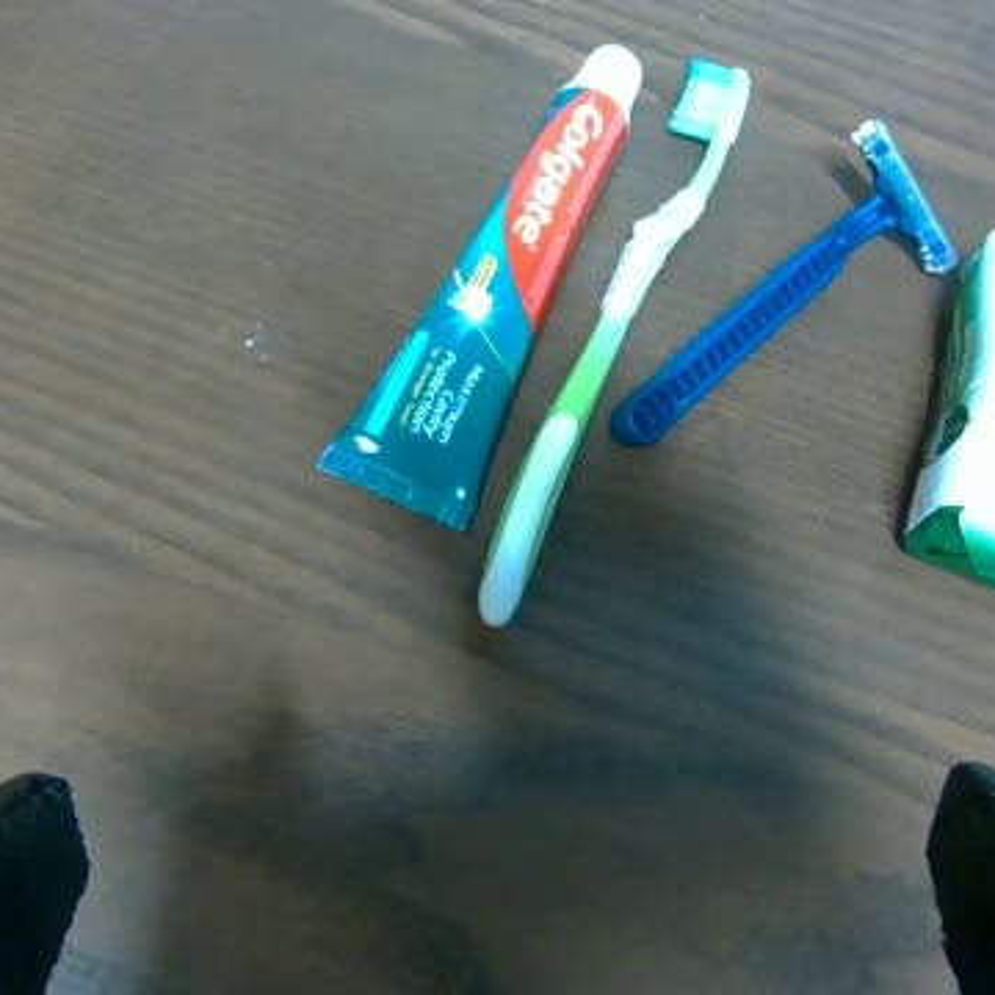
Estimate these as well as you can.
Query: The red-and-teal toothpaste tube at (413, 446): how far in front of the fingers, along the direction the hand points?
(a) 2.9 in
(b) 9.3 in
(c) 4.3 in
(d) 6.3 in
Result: (c) 4.3 in
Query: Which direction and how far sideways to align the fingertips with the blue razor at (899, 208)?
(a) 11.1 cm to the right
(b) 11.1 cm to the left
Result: (a) 11.1 cm to the right
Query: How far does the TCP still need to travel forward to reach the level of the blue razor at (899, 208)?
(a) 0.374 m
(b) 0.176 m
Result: (b) 0.176 m
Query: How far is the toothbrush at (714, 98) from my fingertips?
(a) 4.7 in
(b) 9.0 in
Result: (b) 9.0 in
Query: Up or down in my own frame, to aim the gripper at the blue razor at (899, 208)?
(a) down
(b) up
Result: (b) up
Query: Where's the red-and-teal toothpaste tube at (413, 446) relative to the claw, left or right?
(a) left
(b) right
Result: (a) left
